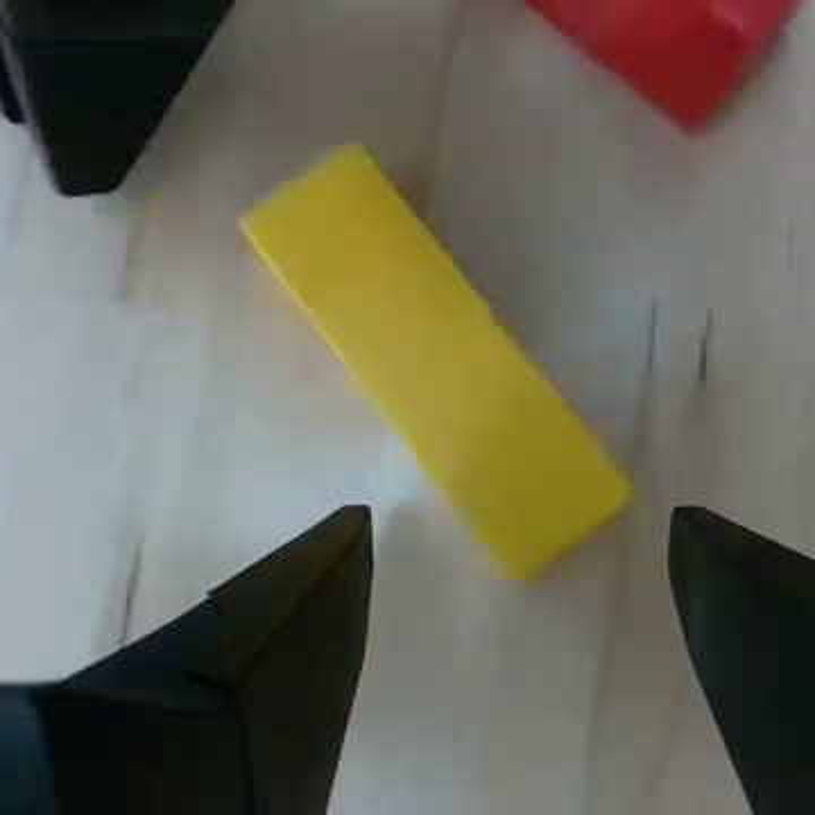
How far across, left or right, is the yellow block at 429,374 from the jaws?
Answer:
That's 1.5 cm left.
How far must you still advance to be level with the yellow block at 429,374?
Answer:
The yellow block at 429,374 is 1.7 cm ahead.
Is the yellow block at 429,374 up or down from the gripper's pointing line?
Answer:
Move the gripper up.
